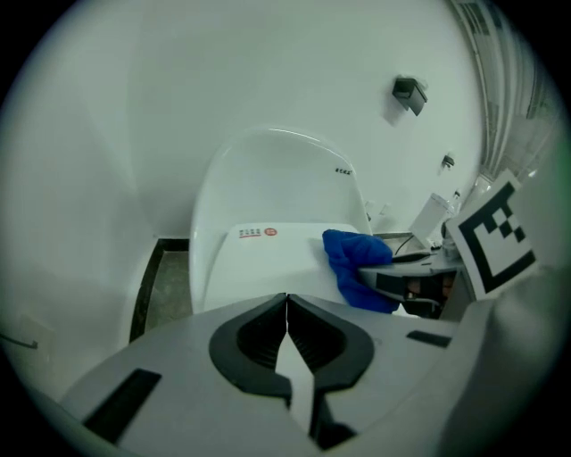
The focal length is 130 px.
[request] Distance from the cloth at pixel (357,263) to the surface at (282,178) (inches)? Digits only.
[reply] 7.9
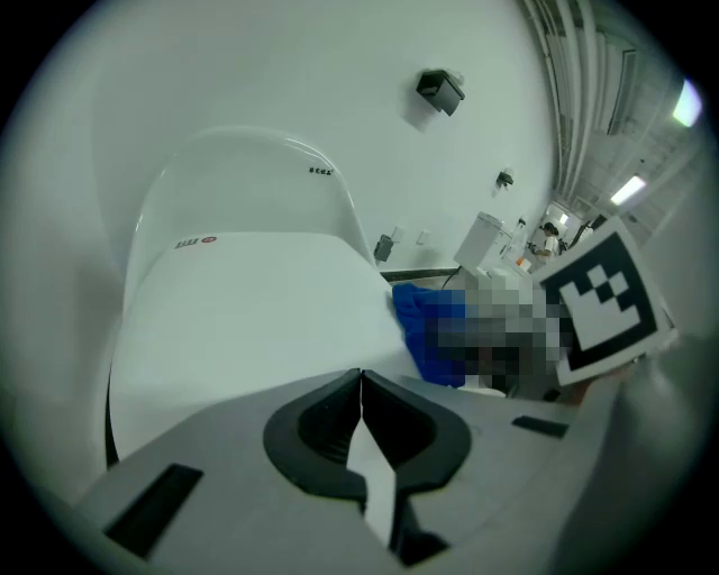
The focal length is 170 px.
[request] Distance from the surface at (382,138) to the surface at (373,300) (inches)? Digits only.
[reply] 25.8
